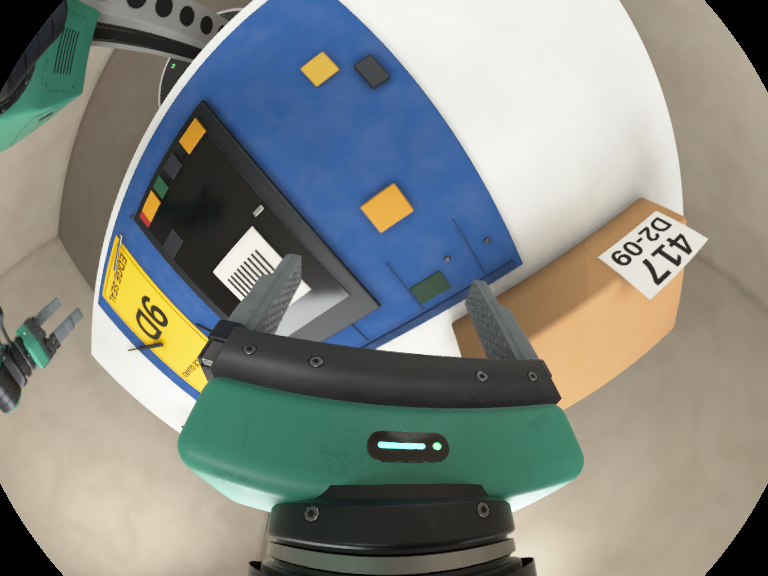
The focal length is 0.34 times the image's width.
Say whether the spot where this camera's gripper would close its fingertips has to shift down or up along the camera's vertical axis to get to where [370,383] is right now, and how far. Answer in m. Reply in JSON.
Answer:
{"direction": "down", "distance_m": 0.031}

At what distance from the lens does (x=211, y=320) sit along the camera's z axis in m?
0.472

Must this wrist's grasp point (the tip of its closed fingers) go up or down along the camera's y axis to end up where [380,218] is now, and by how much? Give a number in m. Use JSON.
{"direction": "up", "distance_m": 0.094}

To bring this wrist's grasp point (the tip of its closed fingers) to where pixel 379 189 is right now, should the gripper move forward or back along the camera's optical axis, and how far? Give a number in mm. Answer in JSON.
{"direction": "forward", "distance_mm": 182}

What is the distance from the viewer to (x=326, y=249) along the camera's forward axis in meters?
0.383

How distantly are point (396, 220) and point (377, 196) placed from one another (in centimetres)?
4.4

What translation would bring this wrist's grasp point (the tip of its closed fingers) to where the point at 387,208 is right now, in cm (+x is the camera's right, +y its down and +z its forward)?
(0.3, -10.7, 18.8)

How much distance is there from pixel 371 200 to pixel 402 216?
0.049 m

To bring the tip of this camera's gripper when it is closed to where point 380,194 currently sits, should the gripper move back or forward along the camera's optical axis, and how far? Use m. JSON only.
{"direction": "forward", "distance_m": 0.178}

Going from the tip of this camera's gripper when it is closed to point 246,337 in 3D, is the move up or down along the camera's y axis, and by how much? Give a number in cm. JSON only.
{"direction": "down", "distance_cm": 2.0}

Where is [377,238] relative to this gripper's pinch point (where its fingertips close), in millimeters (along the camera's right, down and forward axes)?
(-12, -69, 220)

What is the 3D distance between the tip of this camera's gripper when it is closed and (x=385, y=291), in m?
0.268

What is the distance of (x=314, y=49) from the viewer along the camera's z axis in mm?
237

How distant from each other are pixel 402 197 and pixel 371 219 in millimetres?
54

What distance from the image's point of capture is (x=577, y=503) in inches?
27.77

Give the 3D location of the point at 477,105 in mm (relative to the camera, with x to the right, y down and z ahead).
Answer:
(130, -254, 283)

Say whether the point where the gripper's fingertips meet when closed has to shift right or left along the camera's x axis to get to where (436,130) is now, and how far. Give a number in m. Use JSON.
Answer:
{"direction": "right", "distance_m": 0.069}

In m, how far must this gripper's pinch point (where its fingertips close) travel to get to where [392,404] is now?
0.107

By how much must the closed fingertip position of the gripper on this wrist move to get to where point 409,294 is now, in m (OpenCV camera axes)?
(0.041, 0.016, 0.271)

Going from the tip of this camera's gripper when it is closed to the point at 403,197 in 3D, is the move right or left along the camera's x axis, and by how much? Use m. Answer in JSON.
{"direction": "right", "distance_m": 0.025}
